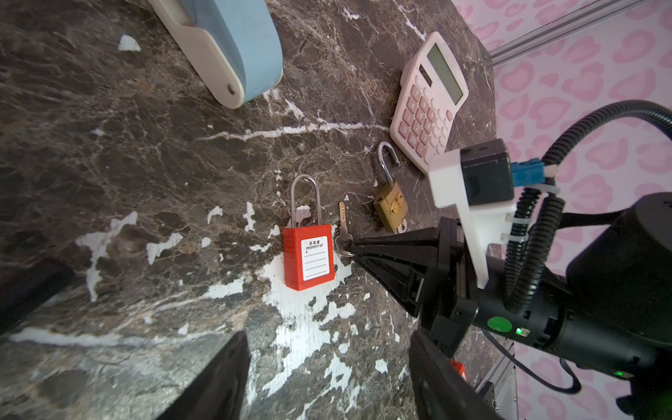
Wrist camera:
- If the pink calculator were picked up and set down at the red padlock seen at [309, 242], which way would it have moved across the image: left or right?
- Left.
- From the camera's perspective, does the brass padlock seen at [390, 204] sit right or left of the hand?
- Right.
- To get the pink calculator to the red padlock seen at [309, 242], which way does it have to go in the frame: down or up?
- Down.
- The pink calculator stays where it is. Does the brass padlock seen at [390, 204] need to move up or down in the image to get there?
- Up.
